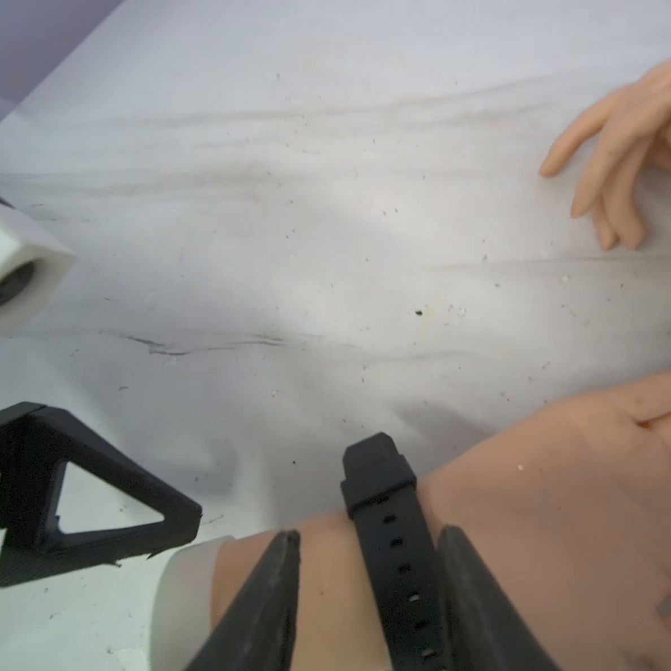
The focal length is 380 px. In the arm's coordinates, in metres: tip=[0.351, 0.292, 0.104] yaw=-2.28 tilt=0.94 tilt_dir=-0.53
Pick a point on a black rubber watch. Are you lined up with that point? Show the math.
Black rubber watch: at (395, 531)
Going straight down, the gripper lands at: (382, 546)
Error right in the image ≈ 0.004 m
Error up in the image ≈ 0.003 m
Image right, in the arm's axes = (cos(yaw), sin(yaw)) = (cos(-2.28), sin(-2.28)) = (-0.651, -0.759)
Image up, in the arm's axes = (-sin(yaw), cos(yaw)) = (0.759, -0.651)
Move = error right × image right + error up × image up = 0.004 × (-0.651, -0.759) + 0.003 × (0.759, -0.651) = (0.000, -0.005) m
New position = tip + move = (0.351, 0.292) + (0.000, -0.005) = (0.351, 0.287) m
Distance to move = √(0.000² + (-0.005)²) = 0.005 m
Lined up (within 0.02 m)? 0.005 < 0.02, so yes
